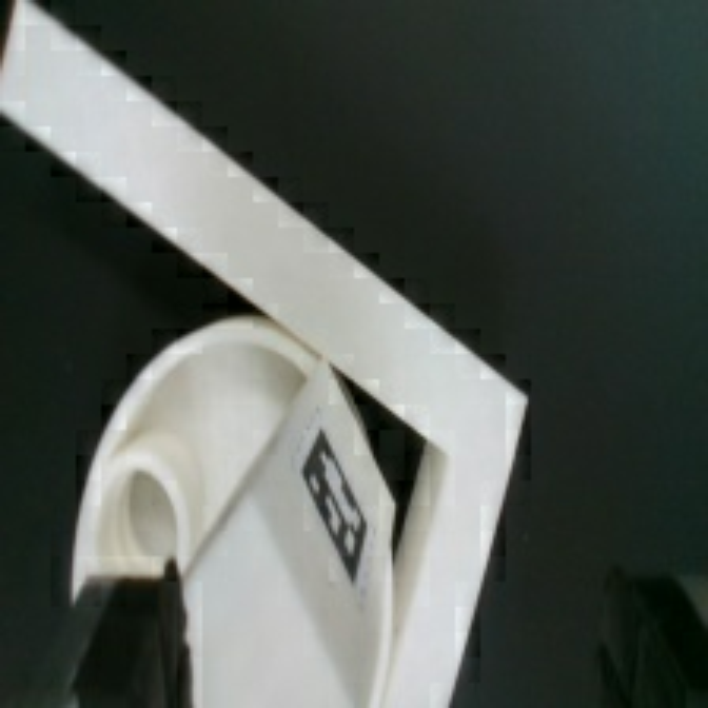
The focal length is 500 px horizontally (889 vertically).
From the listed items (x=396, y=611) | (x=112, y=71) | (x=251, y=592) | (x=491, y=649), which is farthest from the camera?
(x=491, y=649)

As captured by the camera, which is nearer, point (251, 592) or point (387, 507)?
point (251, 592)

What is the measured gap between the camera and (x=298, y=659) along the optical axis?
99 millimetres

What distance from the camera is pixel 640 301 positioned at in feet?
0.650

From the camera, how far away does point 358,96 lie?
18.5cm

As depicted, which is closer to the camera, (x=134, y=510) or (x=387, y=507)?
(x=387, y=507)

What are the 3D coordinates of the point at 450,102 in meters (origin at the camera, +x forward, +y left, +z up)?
(0.188, -0.034, 0.052)

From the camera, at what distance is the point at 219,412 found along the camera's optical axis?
17.7cm

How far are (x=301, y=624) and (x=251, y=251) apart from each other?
77 mm

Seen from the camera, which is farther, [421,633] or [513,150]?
[513,150]

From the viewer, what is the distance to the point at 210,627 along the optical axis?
0.098 meters

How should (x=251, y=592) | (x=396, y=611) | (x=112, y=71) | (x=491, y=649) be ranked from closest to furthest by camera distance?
1. (x=251, y=592)
2. (x=112, y=71)
3. (x=396, y=611)
4. (x=491, y=649)

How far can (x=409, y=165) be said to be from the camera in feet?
0.616

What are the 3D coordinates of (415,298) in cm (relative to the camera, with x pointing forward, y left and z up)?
(19.1, -2.2, 1.1)

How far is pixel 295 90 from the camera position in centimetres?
18.3

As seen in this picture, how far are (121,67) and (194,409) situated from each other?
2.85 inches

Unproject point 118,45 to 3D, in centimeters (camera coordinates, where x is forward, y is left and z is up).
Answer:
(17.6, 8.5, 6.0)

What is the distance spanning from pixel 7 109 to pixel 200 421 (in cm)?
7.8

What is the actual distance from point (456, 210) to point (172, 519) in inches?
4.86

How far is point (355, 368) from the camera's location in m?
0.159

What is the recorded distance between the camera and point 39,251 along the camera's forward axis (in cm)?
17.8

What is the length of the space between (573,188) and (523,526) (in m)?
0.077

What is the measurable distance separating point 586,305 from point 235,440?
137 millimetres
